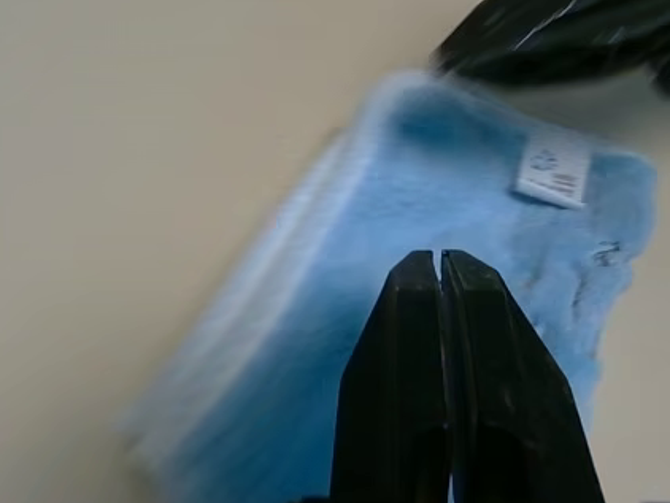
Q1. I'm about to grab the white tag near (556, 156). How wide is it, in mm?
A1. I'd estimate 25 mm.

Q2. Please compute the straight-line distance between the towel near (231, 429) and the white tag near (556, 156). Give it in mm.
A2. My estimate is 146 mm.

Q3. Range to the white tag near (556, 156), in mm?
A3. Looks like 232 mm.

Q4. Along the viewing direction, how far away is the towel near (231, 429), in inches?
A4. Roughly 7 in from the viewpoint.

